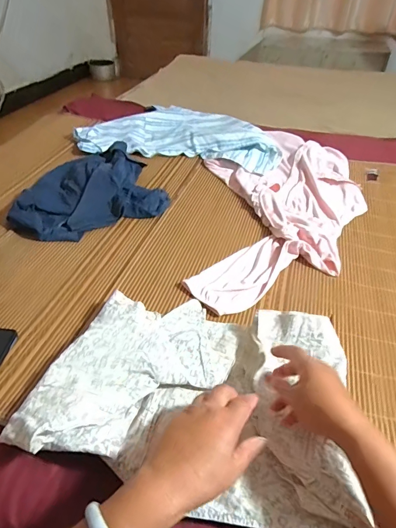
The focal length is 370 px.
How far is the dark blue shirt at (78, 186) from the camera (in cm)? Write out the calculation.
Edges: (18, 233), (160, 189)
Actual size ≈ 35.4 cm
Size in the image = sqrt((160 - 18)^2 + (233 - 189)^2) = 149 px
Distance = focal length * actual size / size in the image = 370 * 35.4 / 149 = 87.9 cm
